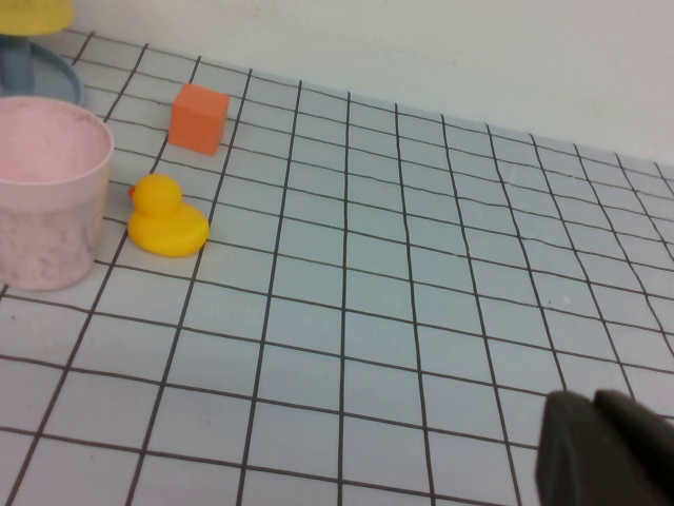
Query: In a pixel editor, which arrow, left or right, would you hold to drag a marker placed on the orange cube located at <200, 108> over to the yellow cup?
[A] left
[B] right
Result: A
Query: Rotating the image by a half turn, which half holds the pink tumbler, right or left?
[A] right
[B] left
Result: A
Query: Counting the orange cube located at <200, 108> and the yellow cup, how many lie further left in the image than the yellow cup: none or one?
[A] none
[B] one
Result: A
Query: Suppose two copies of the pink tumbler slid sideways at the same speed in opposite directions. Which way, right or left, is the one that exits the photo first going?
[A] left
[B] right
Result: A
